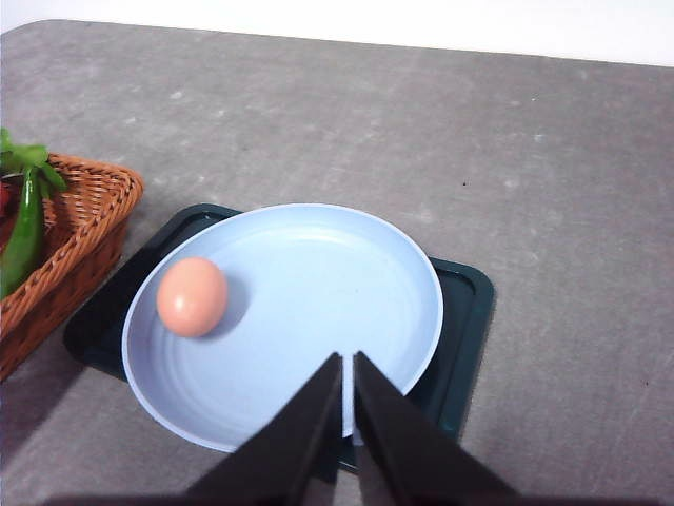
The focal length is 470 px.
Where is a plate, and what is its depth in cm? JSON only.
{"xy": [326, 278], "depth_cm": 34.5}
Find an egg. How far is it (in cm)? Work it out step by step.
Location: (193, 287)
Endpoints: (191, 257), (191, 336)
Size in the image = 336 - 257 = 79 px
True size ~ 5.0 cm
Depth = focal length * true size / size in the image = 470 * 5.0 / 79 = 29.7 cm
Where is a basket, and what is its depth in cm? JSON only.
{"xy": [28, 313], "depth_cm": 29.5}
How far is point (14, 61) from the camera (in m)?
0.703
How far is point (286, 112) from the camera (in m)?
0.543
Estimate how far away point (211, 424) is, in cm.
26.5
